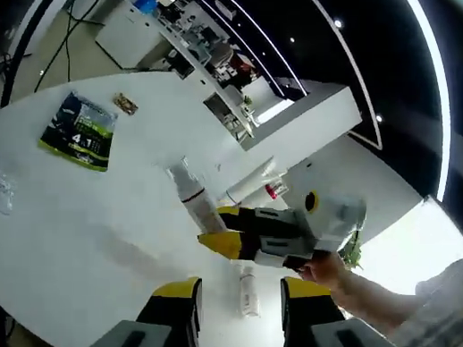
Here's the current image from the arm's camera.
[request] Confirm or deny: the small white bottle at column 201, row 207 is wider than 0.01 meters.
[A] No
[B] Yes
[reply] B
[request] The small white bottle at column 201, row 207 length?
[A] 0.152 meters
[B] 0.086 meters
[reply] B
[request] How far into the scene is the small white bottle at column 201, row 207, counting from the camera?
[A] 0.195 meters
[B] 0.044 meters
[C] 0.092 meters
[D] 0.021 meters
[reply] A
